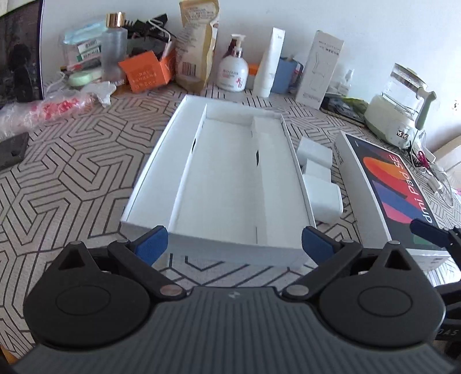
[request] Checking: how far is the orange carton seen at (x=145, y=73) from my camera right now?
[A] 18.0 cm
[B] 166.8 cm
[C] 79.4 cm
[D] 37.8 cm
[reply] [D] 37.8 cm
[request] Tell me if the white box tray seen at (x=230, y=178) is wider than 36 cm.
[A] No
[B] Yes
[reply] [A] No
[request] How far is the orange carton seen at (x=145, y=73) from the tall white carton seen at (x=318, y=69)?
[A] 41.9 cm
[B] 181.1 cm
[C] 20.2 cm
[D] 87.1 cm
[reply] [A] 41.9 cm
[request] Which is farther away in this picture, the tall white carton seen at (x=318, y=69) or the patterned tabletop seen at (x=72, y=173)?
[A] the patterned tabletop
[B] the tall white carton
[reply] [B] the tall white carton
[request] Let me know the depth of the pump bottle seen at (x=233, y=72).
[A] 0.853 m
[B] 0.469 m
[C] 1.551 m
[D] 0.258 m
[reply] [B] 0.469 m
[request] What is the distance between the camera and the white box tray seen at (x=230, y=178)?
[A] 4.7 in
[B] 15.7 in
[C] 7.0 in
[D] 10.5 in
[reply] [D] 10.5 in
